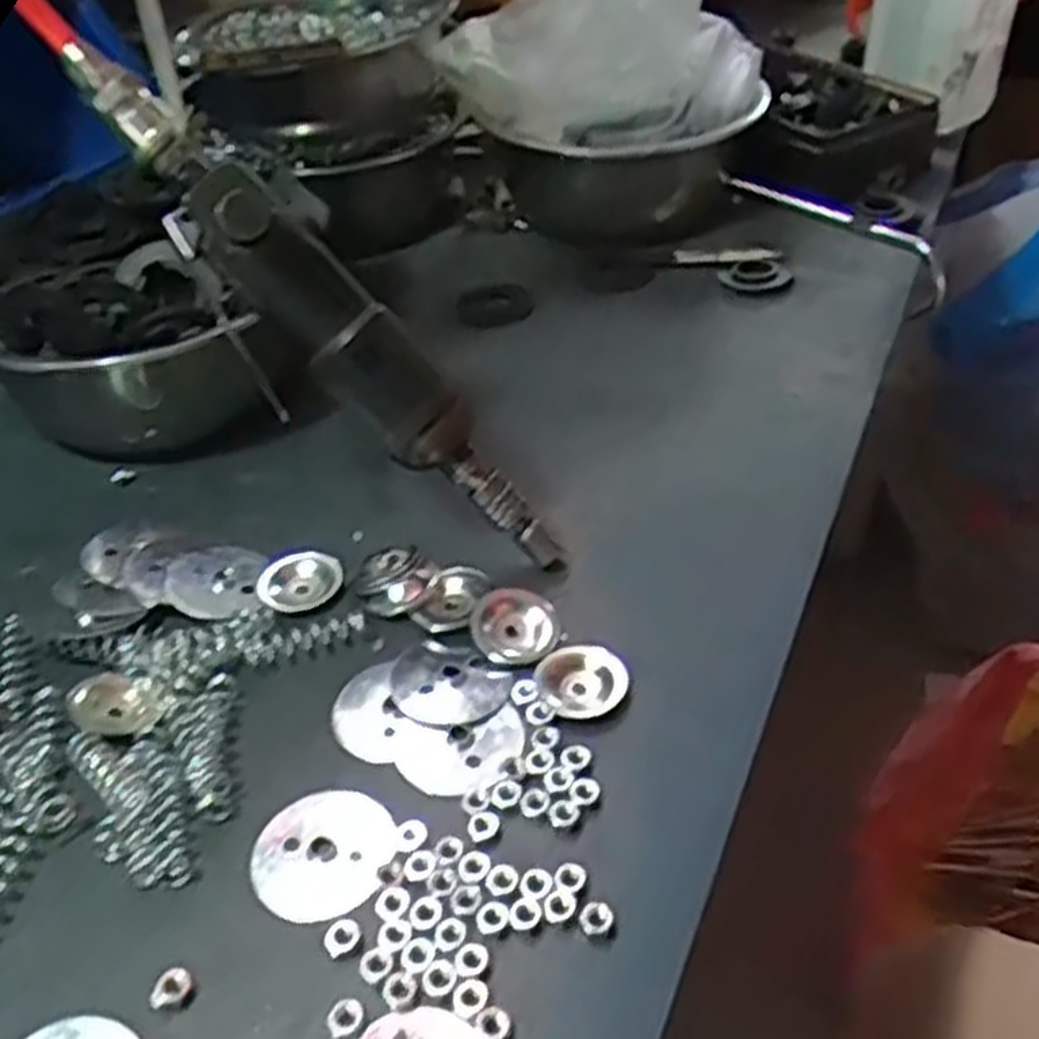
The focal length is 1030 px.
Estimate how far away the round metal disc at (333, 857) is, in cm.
33.9
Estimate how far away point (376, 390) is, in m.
0.40
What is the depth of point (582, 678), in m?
0.38
